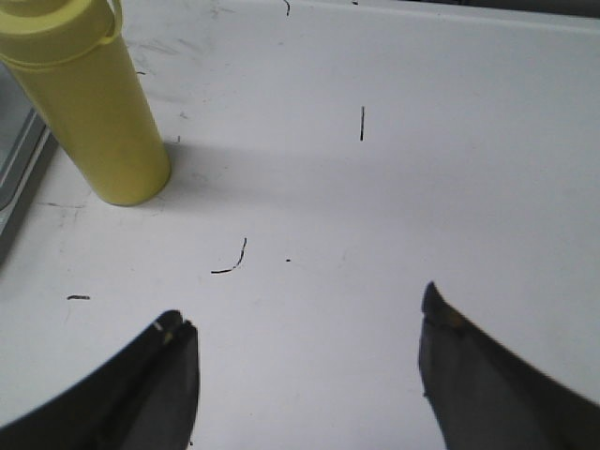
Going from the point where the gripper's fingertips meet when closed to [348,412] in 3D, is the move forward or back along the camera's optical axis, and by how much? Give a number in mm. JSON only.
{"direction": "forward", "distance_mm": 176}

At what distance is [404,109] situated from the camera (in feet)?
1.351

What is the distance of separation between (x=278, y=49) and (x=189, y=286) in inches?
9.63

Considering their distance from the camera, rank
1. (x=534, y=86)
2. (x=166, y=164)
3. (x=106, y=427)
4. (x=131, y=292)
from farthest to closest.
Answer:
(x=534, y=86) > (x=166, y=164) > (x=131, y=292) > (x=106, y=427)

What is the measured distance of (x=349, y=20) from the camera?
0.463 m

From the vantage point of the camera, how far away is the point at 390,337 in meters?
0.316

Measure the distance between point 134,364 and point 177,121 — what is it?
33.9 cm

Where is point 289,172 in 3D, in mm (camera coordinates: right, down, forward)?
(-6, -34, 377)

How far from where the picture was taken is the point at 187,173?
14.70 inches

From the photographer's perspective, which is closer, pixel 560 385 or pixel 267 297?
pixel 560 385

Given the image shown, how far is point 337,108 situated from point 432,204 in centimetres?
12.0

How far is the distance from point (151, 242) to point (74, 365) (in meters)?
0.095

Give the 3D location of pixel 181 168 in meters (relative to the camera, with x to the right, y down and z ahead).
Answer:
(-0.094, -0.037, 0.376)

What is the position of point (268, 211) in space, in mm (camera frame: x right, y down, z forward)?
(-22, -2, 360)

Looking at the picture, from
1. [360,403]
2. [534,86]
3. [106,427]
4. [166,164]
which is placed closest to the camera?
[106,427]

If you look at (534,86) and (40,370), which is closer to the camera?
(40,370)

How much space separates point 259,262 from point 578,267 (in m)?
0.236

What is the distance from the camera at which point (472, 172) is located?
38.2cm

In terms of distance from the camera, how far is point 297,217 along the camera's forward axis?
0.358 metres

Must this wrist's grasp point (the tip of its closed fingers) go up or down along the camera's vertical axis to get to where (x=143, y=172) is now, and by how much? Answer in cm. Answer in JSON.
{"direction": "up", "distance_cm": 6.2}

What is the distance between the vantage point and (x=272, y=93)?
0.416m

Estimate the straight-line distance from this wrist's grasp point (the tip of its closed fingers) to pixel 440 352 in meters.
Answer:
0.032

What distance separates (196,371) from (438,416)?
0.058 metres

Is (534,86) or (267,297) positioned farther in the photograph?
(534,86)

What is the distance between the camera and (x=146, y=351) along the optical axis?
90 millimetres

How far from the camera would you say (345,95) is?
41.8 centimetres

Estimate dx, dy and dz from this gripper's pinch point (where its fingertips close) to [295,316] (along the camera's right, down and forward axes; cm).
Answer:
(-0.4, 3.9, 20.5)
